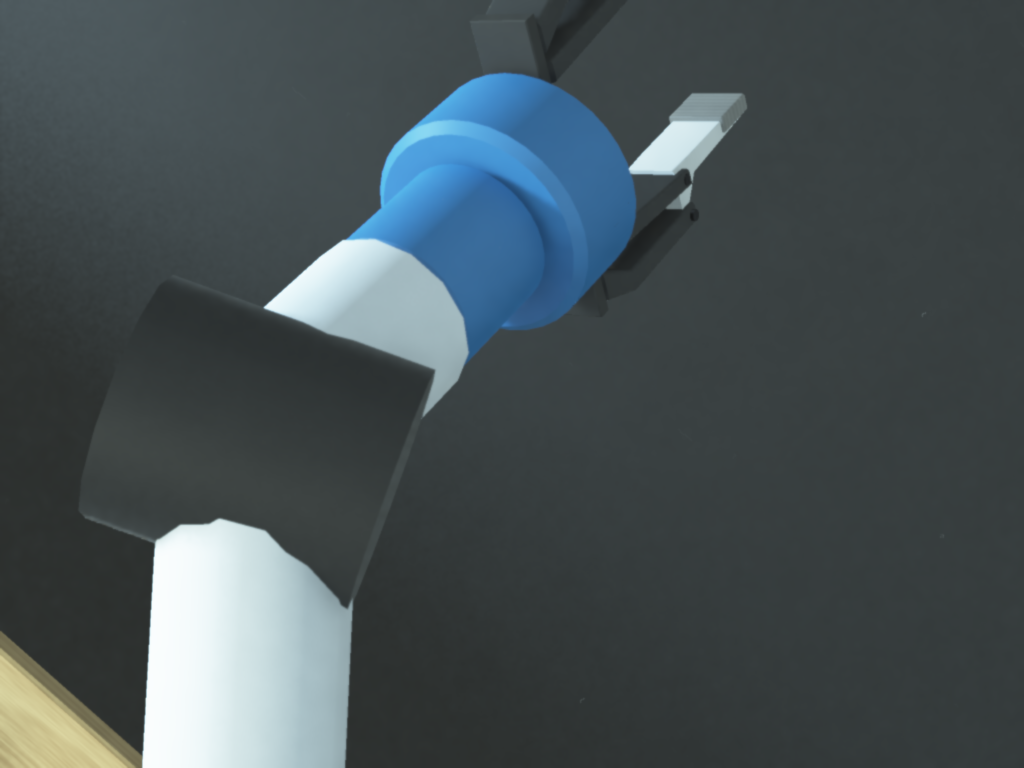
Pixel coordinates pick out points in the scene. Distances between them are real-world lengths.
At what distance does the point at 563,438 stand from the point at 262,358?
103.5 centimetres

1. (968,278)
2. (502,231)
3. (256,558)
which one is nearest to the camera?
(256,558)

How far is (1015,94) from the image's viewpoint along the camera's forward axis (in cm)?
161.5

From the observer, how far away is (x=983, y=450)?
1616mm

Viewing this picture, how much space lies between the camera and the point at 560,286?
0.696 meters

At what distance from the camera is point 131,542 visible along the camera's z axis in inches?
63.66

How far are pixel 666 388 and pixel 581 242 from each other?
0.938 m

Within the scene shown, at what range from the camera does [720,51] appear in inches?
63.57

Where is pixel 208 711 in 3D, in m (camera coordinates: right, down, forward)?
(-0.082, 0.089, 0.580)

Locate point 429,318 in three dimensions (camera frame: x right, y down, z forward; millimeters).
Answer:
(-25, -20, 636)

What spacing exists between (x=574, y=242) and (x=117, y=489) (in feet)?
0.581

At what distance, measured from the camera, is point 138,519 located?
1.952ft

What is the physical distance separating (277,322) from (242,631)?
88 mm

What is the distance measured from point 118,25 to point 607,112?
14.78 inches

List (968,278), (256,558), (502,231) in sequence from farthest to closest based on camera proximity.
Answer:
(968,278) → (502,231) → (256,558)

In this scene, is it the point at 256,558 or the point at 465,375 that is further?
the point at 465,375

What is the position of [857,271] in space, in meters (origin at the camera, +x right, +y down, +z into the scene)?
(0.261, -0.085, 1.616)

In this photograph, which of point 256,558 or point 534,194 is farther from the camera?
point 534,194

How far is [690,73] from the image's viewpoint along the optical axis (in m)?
1.615

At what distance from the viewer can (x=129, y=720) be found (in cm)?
161.8

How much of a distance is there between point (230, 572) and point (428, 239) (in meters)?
0.129

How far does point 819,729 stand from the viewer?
1.618 metres
